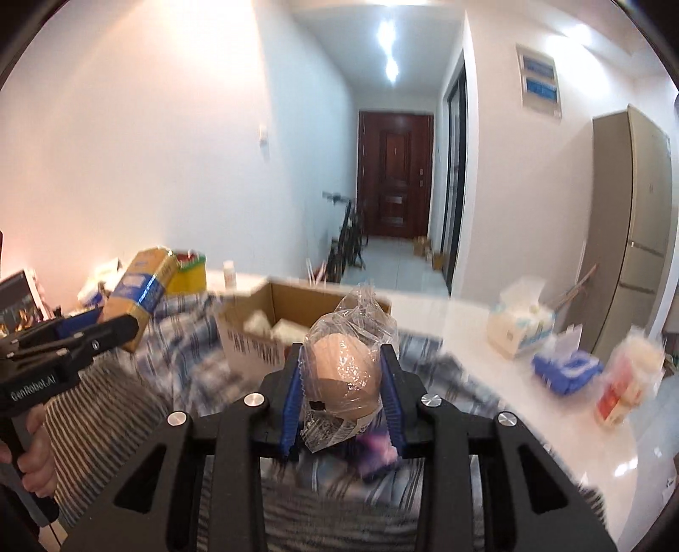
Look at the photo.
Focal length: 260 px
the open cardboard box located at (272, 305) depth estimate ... 44 centimetres.
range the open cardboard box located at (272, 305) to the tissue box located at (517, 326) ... 43 centimetres.
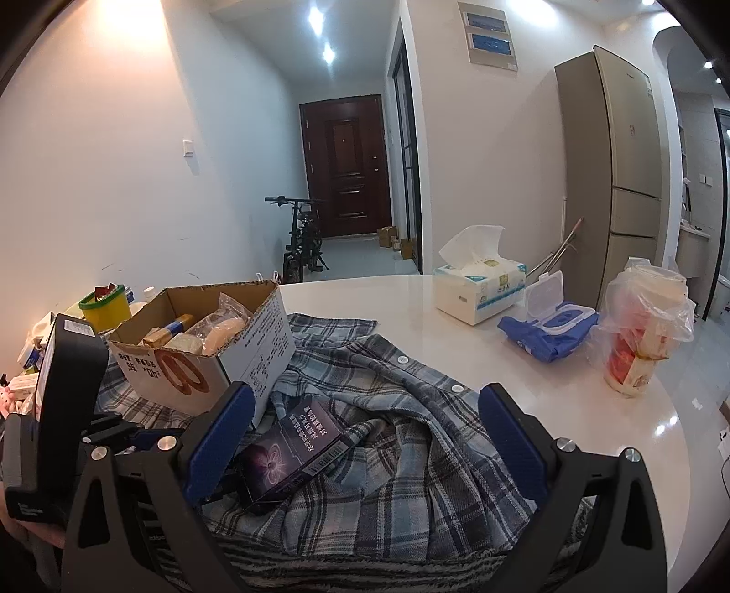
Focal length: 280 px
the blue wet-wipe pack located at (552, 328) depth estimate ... 28 centimetres.
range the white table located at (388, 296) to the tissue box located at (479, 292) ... 18 centimetres.
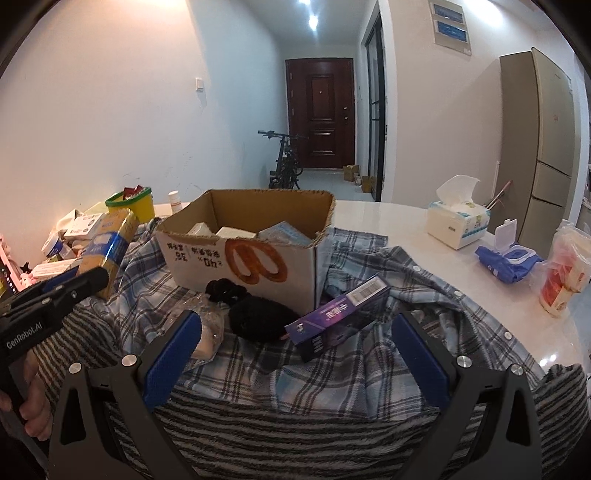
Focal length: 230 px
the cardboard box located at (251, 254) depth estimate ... 21 centimetres.
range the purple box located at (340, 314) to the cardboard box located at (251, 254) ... 10 centimetres.
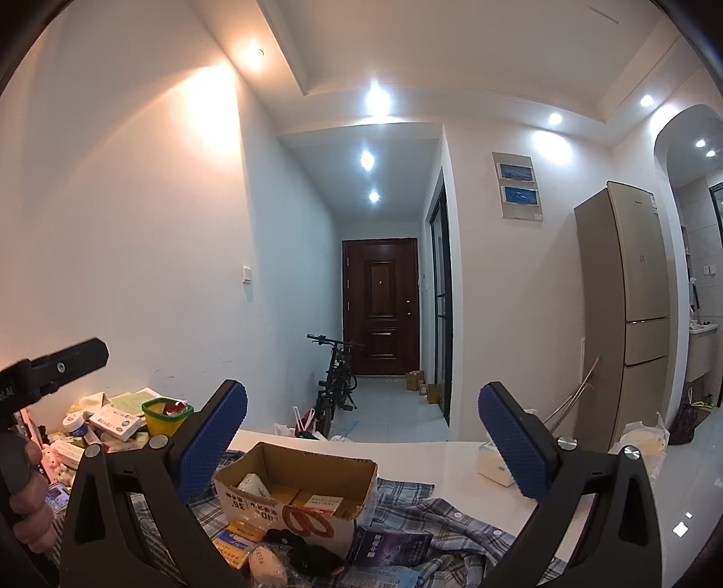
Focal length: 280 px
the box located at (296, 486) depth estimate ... 39 centimetres.
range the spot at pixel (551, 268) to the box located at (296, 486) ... 185 centimetres.
